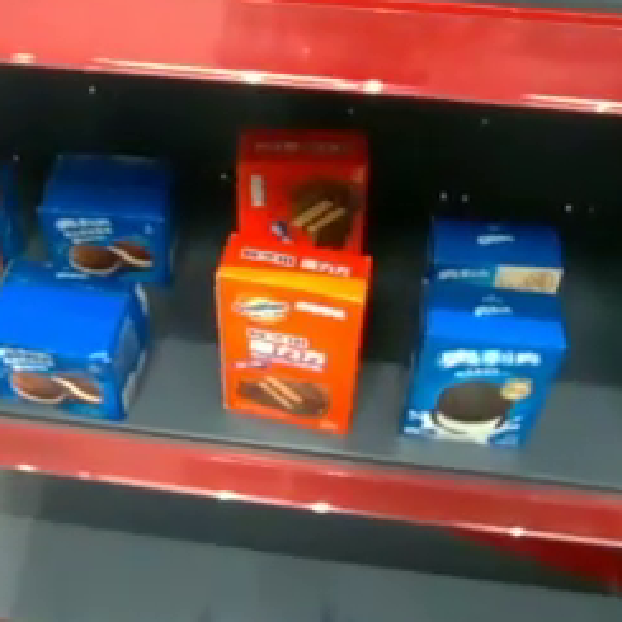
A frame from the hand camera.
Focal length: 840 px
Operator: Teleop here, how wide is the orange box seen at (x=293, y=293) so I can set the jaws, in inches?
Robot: 4.0
